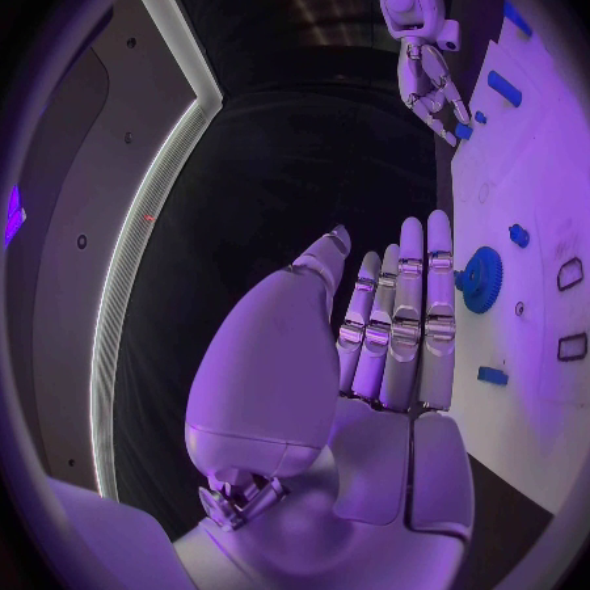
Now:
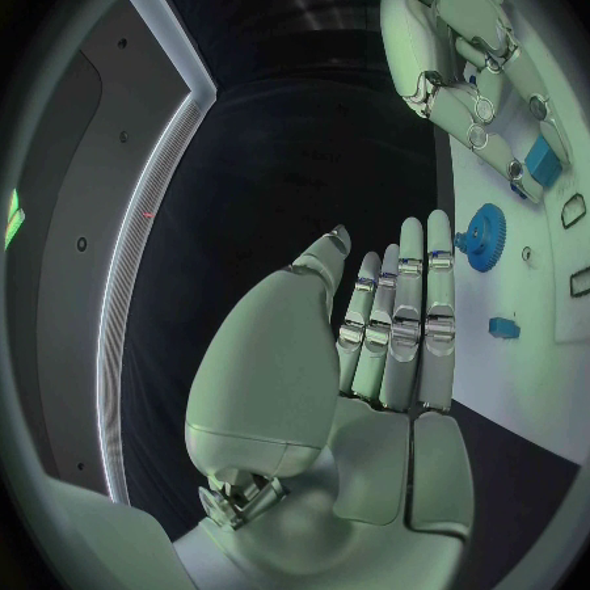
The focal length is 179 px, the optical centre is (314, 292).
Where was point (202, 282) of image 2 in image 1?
[200, 291]
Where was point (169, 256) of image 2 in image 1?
[168, 261]
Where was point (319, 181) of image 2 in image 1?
[320, 199]
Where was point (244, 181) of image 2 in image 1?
[245, 193]
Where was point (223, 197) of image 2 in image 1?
[224, 207]
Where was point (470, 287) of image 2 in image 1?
[464, 326]
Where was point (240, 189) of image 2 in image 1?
[241, 200]
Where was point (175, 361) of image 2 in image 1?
[169, 367]
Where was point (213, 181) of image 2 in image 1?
[214, 190]
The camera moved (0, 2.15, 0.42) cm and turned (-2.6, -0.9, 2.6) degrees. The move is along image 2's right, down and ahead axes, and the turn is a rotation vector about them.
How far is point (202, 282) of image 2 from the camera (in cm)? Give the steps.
Same point in image 1: (200, 291)
Lens distortion: too large to triangulate
Depth ≈ 65.1 cm
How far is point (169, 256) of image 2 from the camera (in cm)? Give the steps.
Same point in image 1: (168, 261)
Lens distortion: too large to triangulate
Depth ≈ 72.8 cm
